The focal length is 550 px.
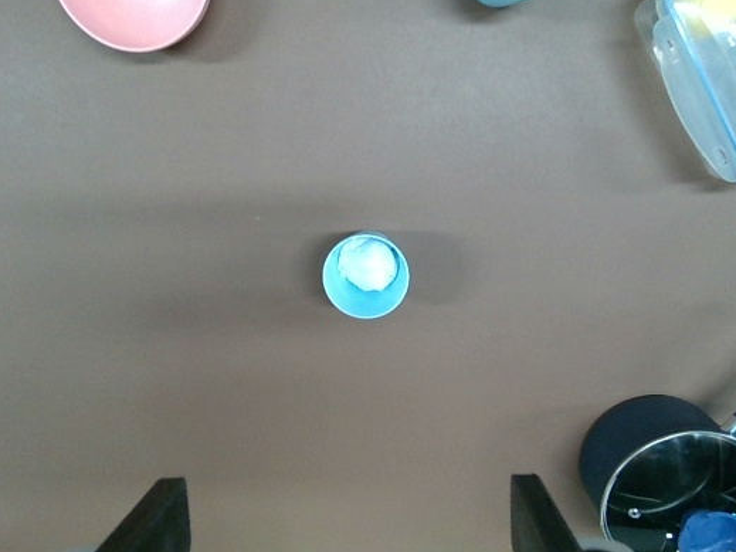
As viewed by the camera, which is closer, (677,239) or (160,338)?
(677,239)

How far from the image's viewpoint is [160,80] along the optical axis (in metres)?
0.530

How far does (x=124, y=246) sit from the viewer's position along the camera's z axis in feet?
1.884

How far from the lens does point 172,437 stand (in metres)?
0.630

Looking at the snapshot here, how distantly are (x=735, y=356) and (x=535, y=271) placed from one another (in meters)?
0.242

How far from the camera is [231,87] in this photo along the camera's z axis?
1.734 ft

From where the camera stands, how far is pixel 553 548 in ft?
0.366

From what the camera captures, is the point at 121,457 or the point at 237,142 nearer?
the point at 237,142

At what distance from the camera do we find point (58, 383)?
619 millimetres

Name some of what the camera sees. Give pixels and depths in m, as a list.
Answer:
- table (350,507): 0.642 m

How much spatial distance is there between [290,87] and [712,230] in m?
0.443

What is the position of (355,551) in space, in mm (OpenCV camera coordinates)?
(-15, 333, 658)

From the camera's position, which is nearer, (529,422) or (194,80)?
(194,80)

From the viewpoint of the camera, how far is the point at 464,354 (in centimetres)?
58.6

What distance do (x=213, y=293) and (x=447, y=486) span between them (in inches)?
13.49

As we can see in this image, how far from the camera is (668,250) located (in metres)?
0.546

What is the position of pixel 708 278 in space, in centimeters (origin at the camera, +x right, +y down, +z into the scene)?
(35.2, 0.3, 55.1)

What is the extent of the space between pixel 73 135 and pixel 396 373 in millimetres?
406
